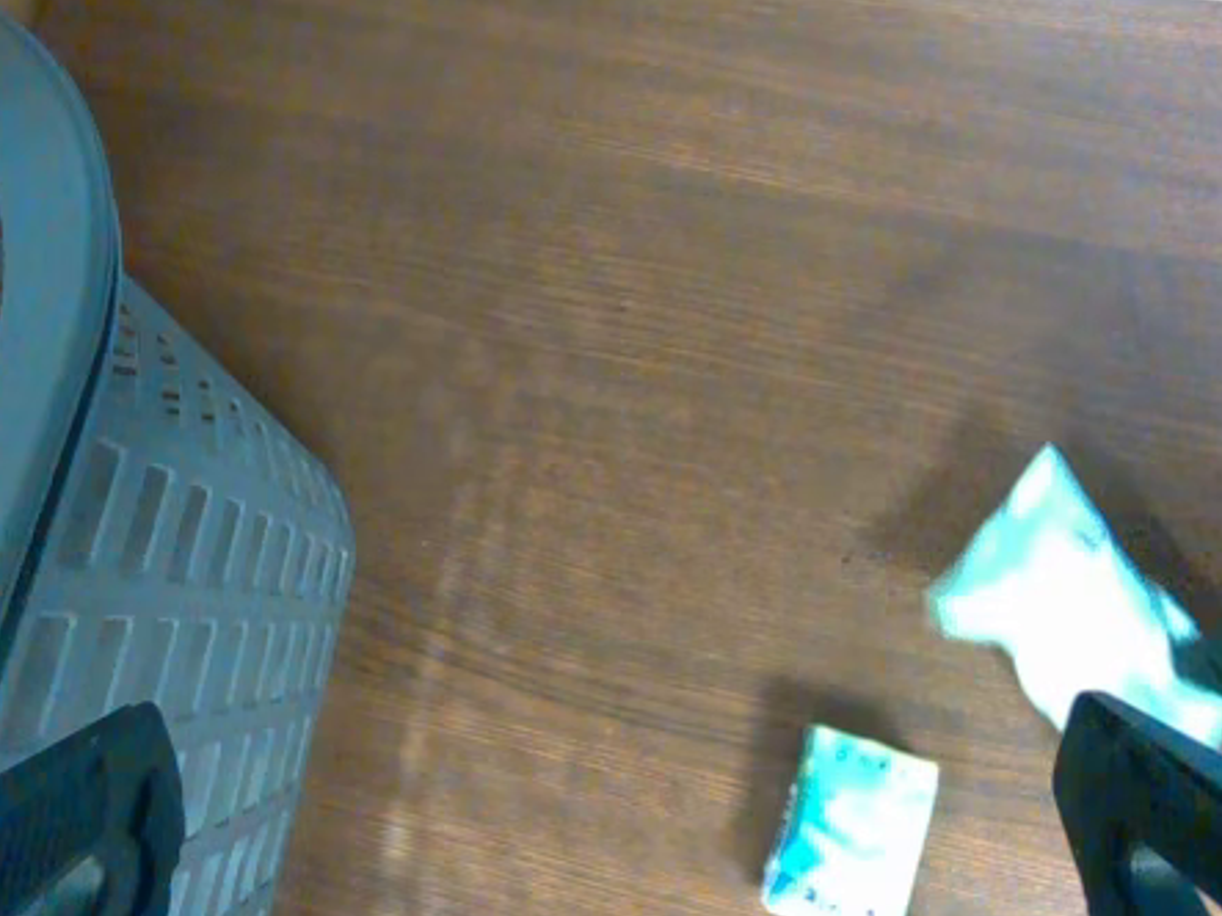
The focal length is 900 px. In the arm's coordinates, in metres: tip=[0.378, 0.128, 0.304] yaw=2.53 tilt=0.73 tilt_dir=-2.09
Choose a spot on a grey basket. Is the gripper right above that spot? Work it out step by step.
Grey basket: at (48, 528)
Going straight down, the gripper lands at: (680, 700)
Error right in the image: about -0.103 m
Error up in the image: about 0.032 m
Image right, in the arm's axes = (cos(yaw), sin(yaw)) = (cos(2.53), sin(2.53)) = (-0.819, 0.574)
Image up, in the arm's axes = (-sin(yaw), cos(yaw)) = (-0.574, -0.819)
Move = error right * image right + error up * image up = -0.103 * (-0.819, 0.574) + 0.032 * (-0.574, -0.819) = (0.066, -0.085) m
Target = tip + move = (0.378, 0.128) + (0.066, -0.085) = (0.444, 0.043) m
Distance to move = sqrt(0.066^2 + (-0.085)^2) = 0.108 m
Lined up (within 0.02 m)? 0.108 >= 0.02, so no
